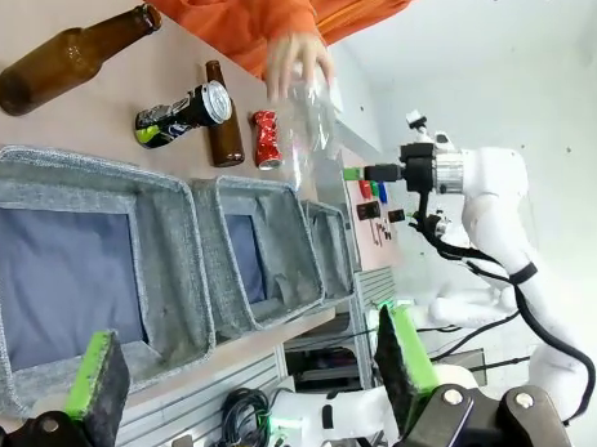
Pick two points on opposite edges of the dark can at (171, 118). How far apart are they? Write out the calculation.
Real span ~ 13.6 cm
Opposite edges: (135, 133), (228, 97)
Span in pixels = sqrt((228 - 135)**2 + (133 - 97)**2) = 100 px
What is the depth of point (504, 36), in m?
2.729
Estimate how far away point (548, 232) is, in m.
2.832
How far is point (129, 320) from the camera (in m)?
0.531
